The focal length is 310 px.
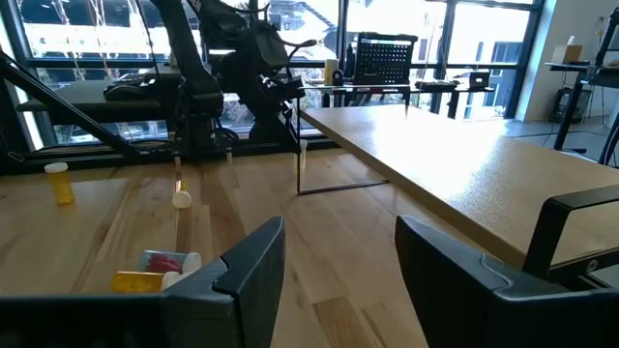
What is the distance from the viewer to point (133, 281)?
0.31 meters

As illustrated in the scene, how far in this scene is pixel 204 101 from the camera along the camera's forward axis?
0.64 m

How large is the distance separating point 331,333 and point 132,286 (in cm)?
20.1

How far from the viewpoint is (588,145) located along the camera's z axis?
10.885 ft

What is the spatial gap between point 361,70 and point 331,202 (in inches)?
75.72

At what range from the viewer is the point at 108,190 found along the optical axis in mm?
529

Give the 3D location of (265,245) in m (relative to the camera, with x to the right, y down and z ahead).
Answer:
(-0.013, 0.018, 0.080)

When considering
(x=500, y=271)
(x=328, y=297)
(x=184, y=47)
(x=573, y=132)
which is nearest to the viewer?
(x=500, y=271)

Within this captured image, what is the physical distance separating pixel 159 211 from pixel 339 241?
0.28 m

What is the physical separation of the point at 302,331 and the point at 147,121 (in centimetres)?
90.1

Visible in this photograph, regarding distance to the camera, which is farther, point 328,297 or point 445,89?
point 445,89

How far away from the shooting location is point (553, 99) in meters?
4.45

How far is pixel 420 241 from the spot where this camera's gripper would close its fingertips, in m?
0.03

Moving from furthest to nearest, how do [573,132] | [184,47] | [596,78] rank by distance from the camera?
[573,132]
[596,78]
[184,47]

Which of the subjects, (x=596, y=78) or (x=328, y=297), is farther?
(x=596, y=78)

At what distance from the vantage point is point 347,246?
0.41 m

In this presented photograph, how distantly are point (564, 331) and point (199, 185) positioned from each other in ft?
1.88

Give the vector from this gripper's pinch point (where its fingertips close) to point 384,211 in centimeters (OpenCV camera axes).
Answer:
(9.9, 4.1, 38.9)

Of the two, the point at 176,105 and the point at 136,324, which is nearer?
the point at 136,324

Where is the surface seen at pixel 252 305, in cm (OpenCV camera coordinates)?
(-1.3, 2.8, 6.6)

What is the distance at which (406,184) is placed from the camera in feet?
0.79

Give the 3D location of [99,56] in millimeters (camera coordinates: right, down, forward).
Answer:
(-1968, -1067, 2818)

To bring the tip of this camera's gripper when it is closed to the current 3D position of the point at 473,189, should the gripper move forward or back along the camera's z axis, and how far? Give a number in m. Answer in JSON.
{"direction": "forward", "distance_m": 0.119}

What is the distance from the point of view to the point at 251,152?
2.363 feet

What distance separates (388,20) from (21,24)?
341.3 centimetres

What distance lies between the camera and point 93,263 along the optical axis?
1.171ft

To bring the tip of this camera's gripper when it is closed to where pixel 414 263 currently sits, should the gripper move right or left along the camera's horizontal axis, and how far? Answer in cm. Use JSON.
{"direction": "right", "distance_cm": 1.8}
